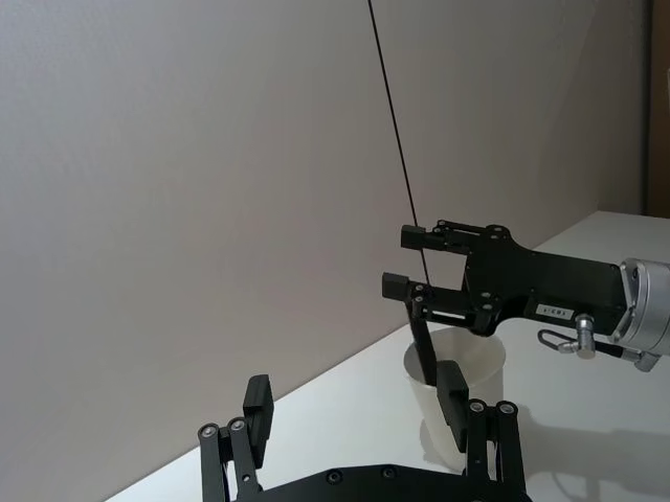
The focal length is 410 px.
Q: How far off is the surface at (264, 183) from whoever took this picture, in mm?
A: 498 mm
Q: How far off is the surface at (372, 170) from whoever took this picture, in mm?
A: 570 mm
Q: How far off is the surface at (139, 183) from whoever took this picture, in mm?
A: 429 mm
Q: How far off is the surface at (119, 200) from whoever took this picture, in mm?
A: 424 mm
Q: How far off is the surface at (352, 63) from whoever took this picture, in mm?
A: 519 mm
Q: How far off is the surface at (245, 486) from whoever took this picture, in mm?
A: 141 mm
